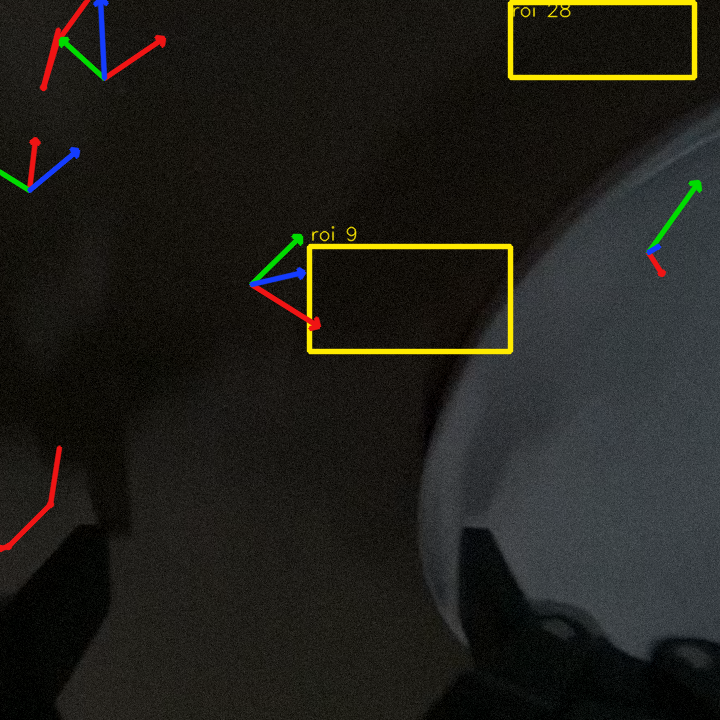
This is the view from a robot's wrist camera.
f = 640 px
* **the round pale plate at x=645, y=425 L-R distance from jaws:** Right 84mm
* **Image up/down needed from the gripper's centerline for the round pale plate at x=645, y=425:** Up
